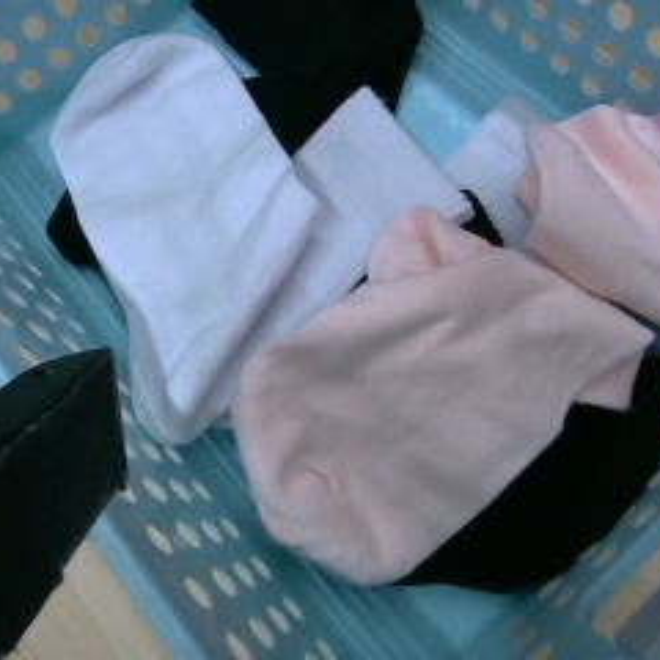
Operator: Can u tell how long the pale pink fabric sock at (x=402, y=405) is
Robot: roughly 10.7cm
